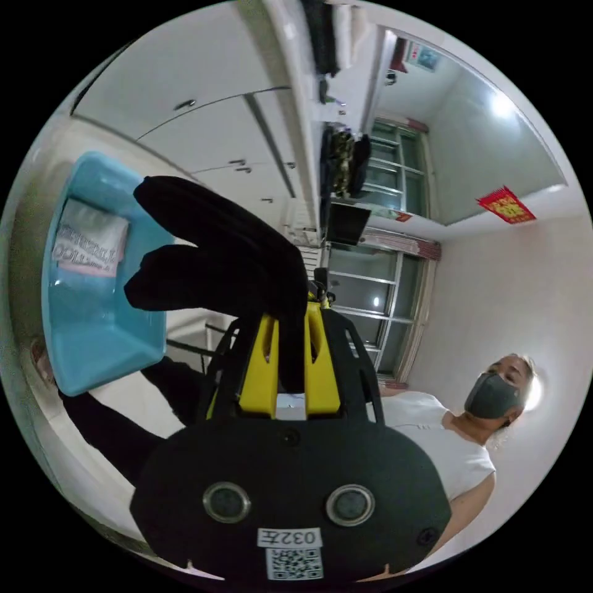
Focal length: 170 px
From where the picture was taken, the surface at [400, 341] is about 304.1 centimetres away.
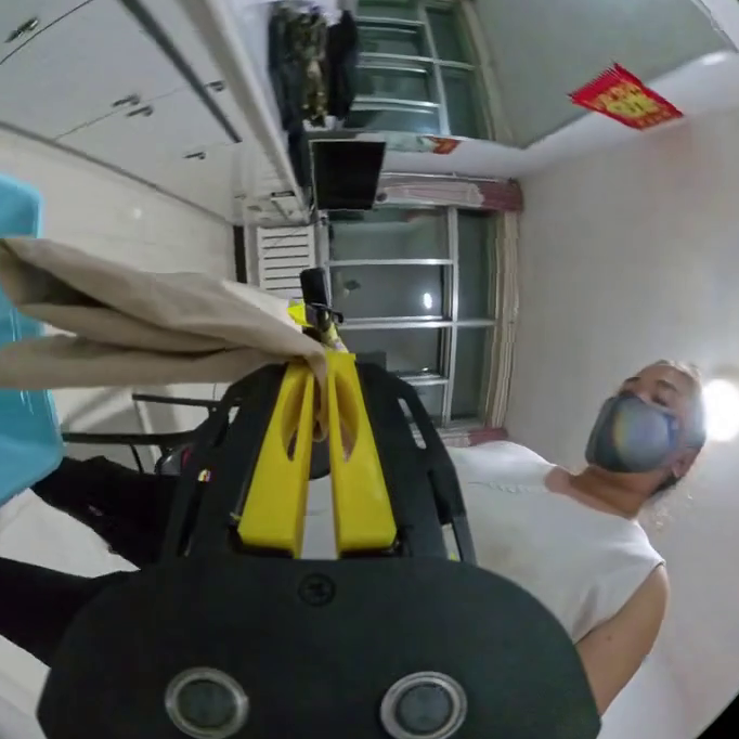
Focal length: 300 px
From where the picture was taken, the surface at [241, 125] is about 78.2 centimetres away.
